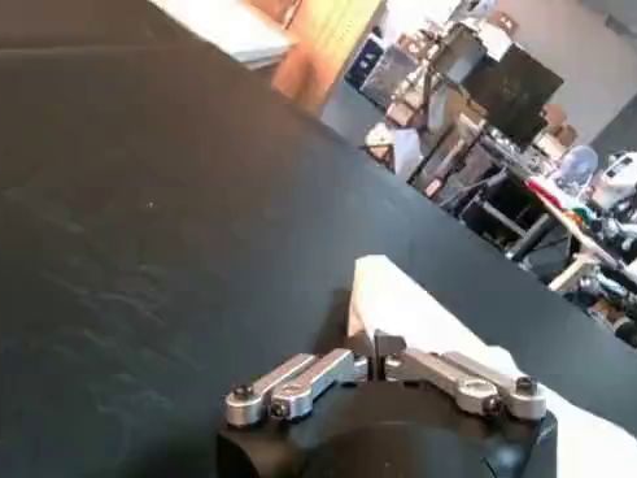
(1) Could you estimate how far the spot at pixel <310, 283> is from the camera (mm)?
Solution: 277 millimeters
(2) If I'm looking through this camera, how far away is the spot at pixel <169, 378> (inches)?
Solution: 6.7 inches
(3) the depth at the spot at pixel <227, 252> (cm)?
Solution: 25.3 centimeters
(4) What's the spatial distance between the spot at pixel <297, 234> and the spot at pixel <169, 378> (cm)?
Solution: 16.4 centimeters
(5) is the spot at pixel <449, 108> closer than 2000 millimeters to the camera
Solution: no
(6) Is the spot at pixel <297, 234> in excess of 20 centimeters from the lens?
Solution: yes
